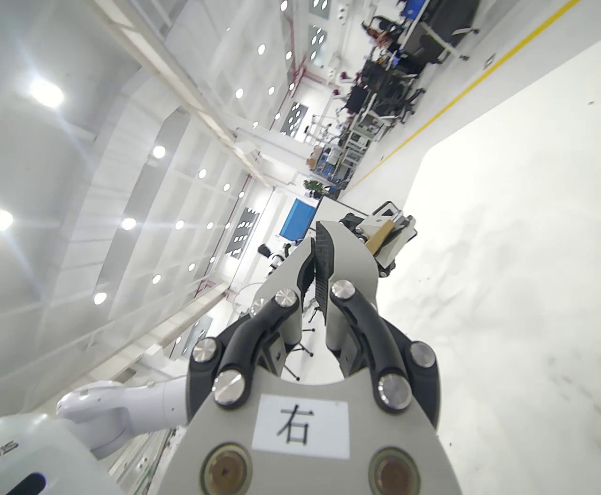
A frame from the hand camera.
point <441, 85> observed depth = 285.3 cm
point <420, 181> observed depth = 56.7 cm
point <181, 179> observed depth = 404.0 cm
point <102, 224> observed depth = 296.8 cm
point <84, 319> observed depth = 329.1 cm
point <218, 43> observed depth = 301.4 cm
